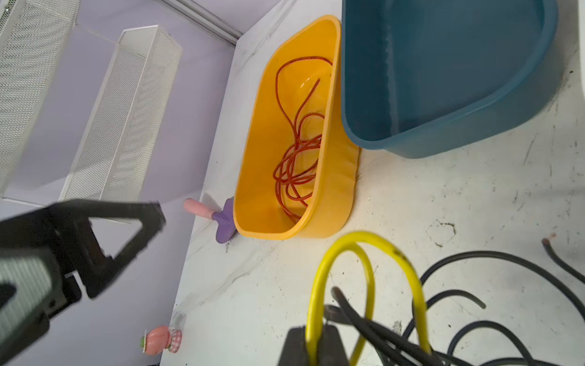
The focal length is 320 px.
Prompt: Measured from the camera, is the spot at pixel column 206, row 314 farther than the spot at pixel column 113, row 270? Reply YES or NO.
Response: YES

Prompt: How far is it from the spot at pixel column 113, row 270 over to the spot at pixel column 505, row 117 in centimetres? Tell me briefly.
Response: About 28.1 cm apart.

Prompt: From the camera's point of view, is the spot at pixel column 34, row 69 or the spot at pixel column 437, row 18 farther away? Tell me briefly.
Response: The spot at pixel column 34, row 69.

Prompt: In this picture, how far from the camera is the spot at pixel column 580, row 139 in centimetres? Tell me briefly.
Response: Close to 19.2 cm.

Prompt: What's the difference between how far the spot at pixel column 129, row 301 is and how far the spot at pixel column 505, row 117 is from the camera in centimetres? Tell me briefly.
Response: Roughly 45.3 cm.

